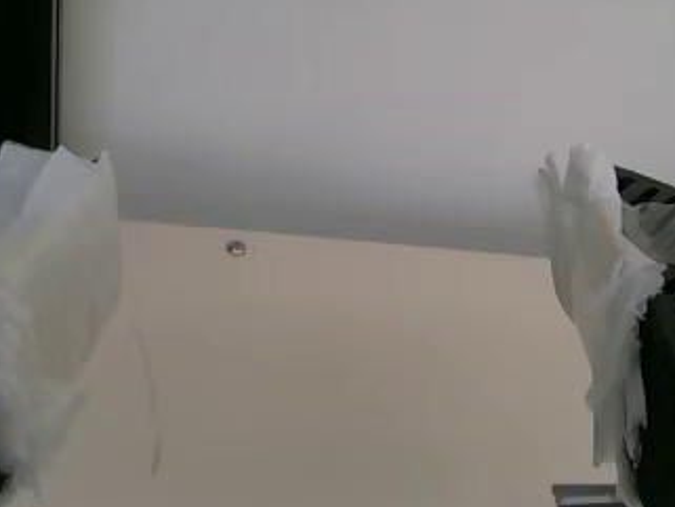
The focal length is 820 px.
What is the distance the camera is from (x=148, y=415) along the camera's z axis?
490 millimetres

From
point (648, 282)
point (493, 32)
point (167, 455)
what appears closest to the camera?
point (648, 282)

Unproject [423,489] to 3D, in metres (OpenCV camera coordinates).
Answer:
(0.051, 0.138, 0.494)

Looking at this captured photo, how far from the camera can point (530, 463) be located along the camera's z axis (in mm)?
520

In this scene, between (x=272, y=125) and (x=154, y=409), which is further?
(x=272, y=125)

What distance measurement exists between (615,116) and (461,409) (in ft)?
0.857

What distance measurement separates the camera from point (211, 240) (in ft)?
1.960

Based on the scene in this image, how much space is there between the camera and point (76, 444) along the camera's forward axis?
469 mm

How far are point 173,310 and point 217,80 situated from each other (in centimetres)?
16.4

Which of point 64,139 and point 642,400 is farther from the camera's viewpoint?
point 64,139

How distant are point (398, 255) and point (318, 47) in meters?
0.168

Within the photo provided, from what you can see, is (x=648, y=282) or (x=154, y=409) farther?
(x=154, y=409)

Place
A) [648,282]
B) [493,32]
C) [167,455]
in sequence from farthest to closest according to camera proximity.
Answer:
[493,32], [167,455], [648,282]

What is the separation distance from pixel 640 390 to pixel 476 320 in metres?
0.501

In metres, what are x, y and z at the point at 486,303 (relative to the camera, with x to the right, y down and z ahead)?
(0.111, 0.037, 0.608)

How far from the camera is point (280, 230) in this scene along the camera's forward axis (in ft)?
2.228

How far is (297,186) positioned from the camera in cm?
65.3

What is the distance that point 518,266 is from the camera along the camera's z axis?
2.115ft

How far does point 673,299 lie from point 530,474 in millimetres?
448

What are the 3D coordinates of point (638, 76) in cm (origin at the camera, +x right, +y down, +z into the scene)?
(22.7, -13.3, 59.7)

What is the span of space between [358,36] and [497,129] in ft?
0.454

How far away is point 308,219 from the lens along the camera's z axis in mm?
676

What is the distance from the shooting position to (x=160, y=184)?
637 millimetres
